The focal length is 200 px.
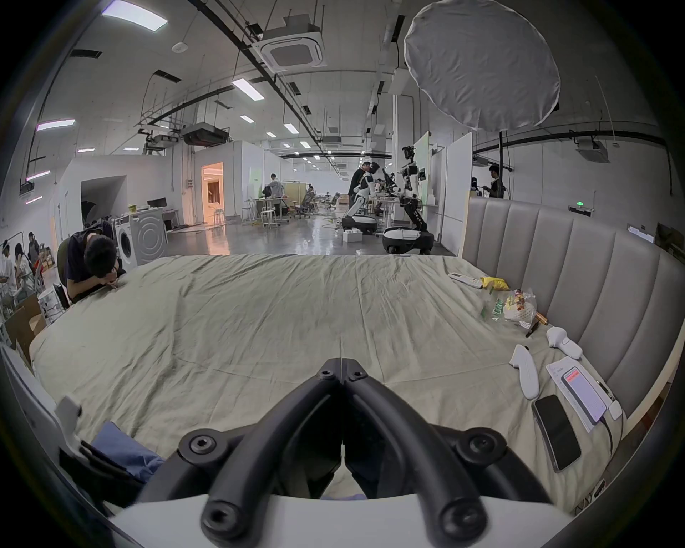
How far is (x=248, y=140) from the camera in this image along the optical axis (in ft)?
19.971

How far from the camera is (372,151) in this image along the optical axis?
6.283 metres

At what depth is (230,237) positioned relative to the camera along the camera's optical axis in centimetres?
419.5

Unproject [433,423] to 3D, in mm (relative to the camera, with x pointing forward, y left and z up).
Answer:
(236, -139, -229)

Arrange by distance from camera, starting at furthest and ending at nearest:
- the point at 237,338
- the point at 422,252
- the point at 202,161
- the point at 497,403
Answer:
the point at 202,161 → the point at 422,252 → the point at 237,338 → the point at 497,403

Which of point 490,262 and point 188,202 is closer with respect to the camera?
point 490,262

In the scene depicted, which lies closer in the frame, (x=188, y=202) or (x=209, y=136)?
(x=209, y=136)

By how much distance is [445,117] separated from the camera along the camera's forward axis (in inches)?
188.62

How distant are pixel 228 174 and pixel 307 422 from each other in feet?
25.931

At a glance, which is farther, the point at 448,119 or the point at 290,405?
the point at 448,119

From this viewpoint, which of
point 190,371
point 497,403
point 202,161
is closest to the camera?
point 497,403

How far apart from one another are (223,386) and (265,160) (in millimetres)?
8049

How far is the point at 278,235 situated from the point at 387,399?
445.2cm

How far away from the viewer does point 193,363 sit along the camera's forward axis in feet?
1.037

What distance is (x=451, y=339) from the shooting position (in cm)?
41.7

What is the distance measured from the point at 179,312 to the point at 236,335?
10.04 inches

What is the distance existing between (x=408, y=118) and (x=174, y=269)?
6548mm

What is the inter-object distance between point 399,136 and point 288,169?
156.40 inches

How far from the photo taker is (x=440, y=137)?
508.2cm

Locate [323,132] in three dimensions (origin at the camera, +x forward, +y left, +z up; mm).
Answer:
(6499, 724, 5395)

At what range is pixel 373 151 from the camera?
20.566ft

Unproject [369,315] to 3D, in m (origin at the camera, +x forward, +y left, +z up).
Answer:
(0.525, -0.069, -0.109)

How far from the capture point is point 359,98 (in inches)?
201.42
